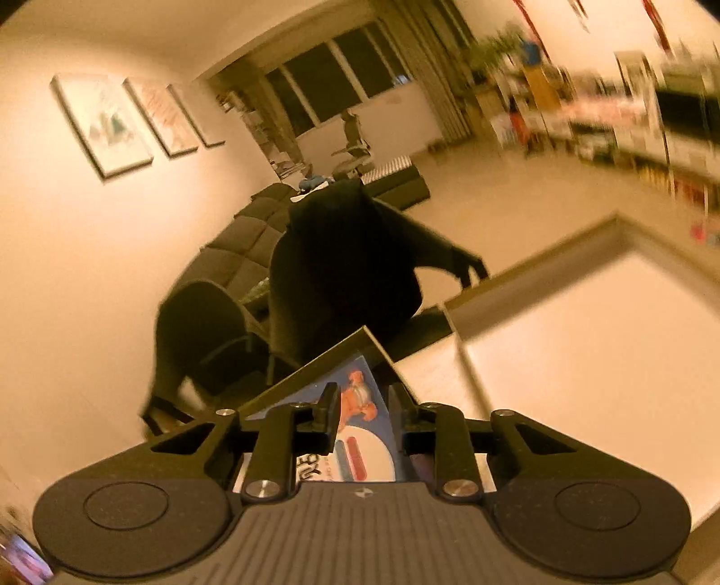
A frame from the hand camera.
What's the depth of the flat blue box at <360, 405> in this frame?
Approx. 199 millimetres.
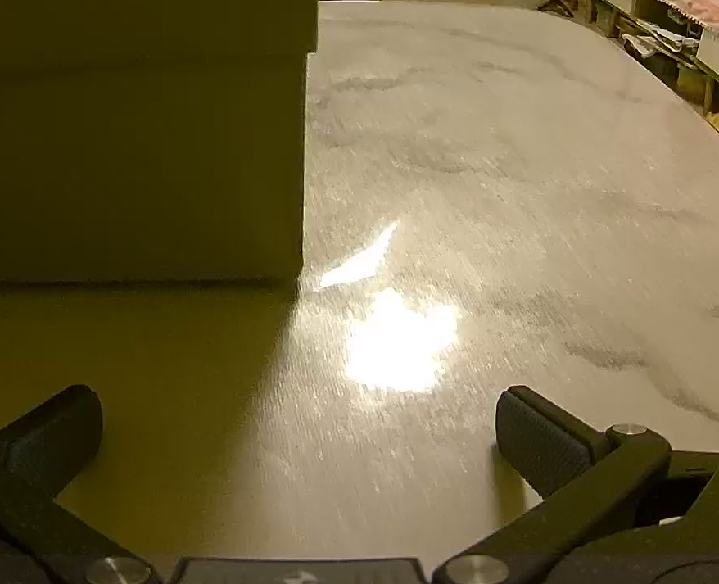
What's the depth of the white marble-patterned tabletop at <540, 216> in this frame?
Approx. 214 millimetres.
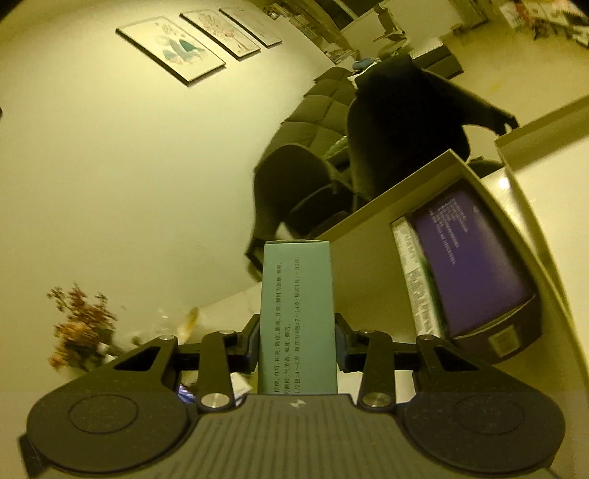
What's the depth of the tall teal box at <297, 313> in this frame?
Approx. 115 millimetres.
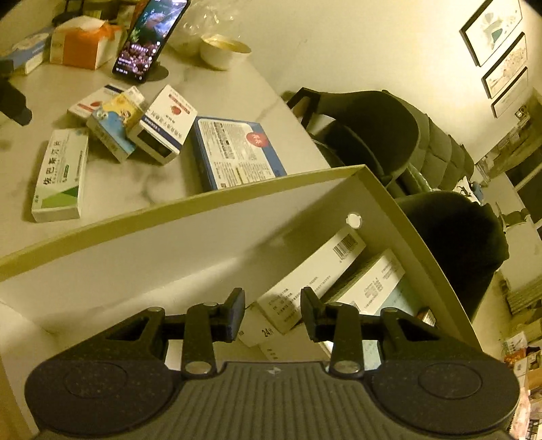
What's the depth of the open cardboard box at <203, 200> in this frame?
Approx. 115 millimetres.
